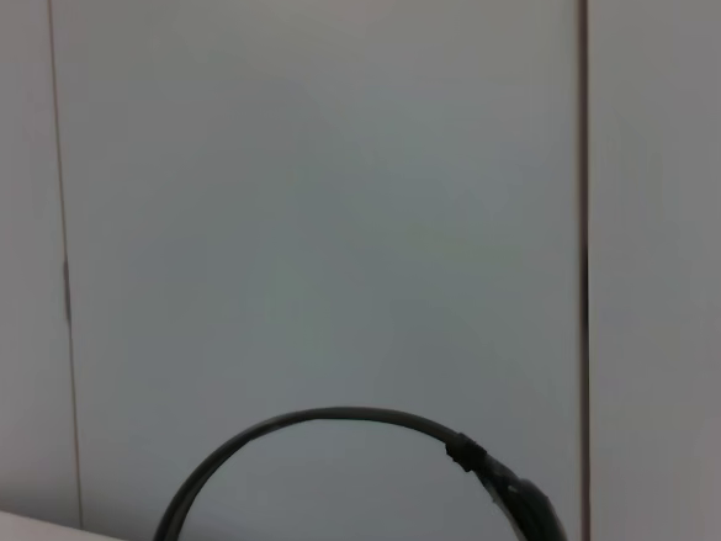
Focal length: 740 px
From this vantage point, how far off is the spot at (4, 476)? Roughly is fine. 61 cm
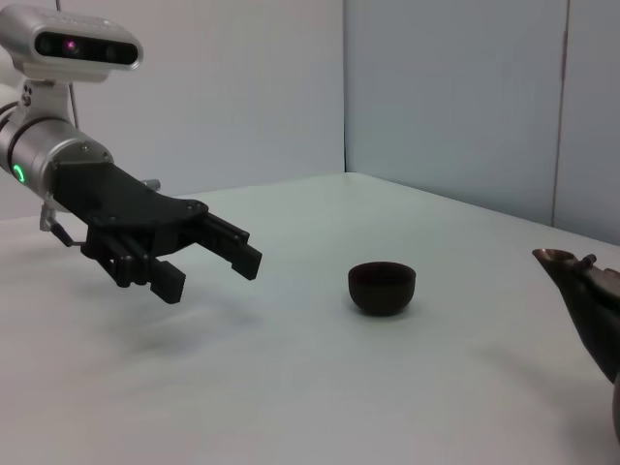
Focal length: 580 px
From this vantage point, how far off is the spot at (498, 365)? Roughly is fine. 36 cm
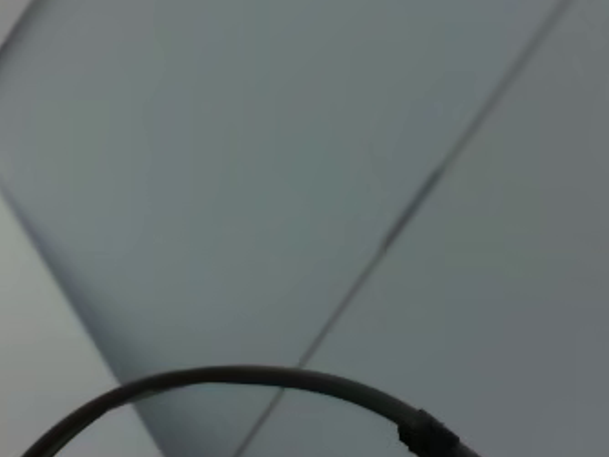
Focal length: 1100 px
From this vantage point, how far off is the spot at (356, 248)? Roughly is fine. 54 cm
